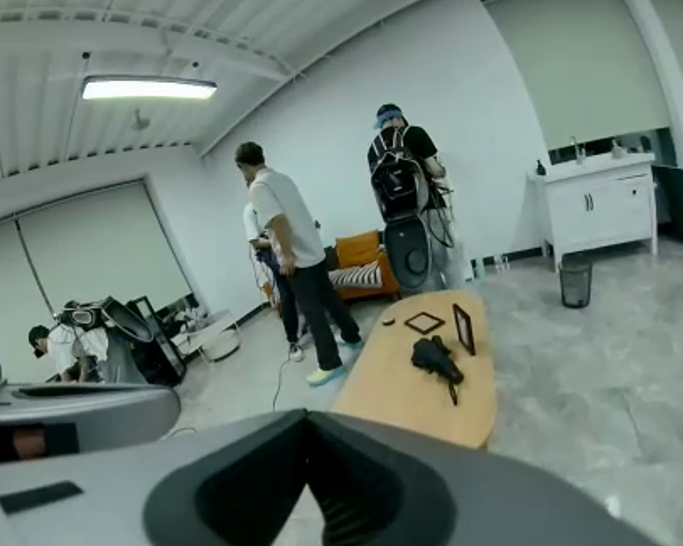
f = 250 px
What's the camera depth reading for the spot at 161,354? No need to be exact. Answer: 223 centimeters
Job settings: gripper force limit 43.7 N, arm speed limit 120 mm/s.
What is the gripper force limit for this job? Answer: 43.7 N
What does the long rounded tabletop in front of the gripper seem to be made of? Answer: Light-coloured wood
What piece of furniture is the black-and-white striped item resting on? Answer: The orange sofa
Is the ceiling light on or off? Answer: On
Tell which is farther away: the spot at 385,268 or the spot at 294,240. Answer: the spot at 385,268
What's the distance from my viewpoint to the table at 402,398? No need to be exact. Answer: 72 centimeters
